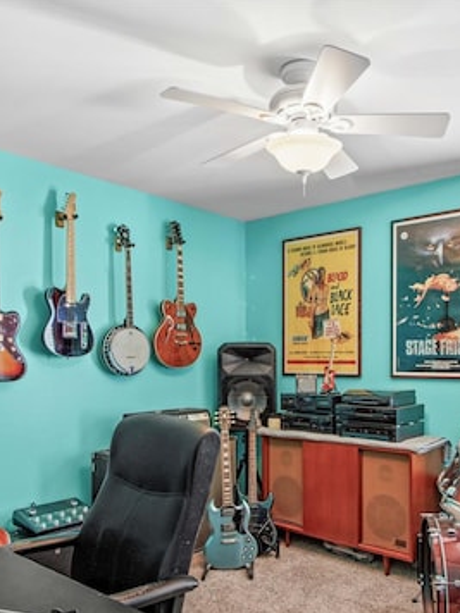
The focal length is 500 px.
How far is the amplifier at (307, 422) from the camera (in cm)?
344.1
